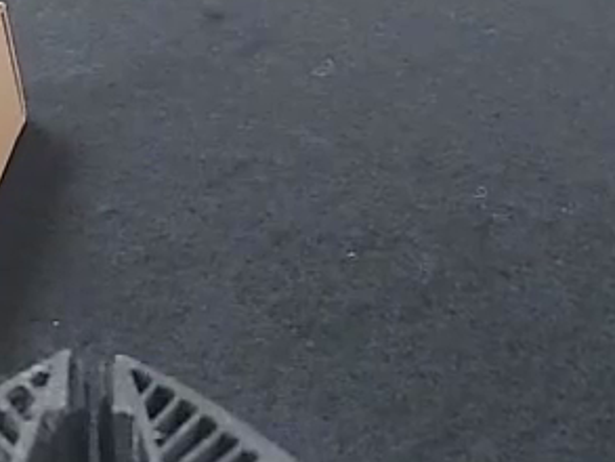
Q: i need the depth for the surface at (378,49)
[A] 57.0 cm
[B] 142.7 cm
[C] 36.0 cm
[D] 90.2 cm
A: [C]
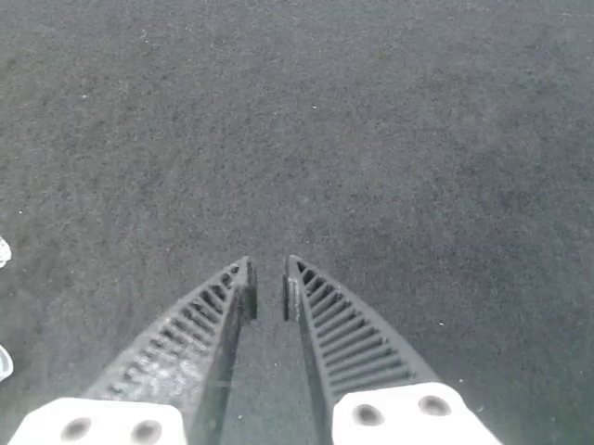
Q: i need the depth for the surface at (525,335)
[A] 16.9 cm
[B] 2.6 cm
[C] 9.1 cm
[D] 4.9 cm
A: [A]
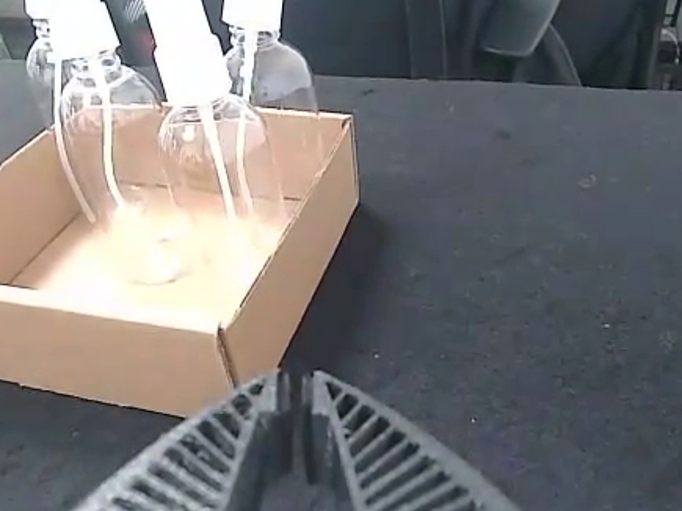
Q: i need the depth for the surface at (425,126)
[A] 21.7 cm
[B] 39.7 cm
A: [B]
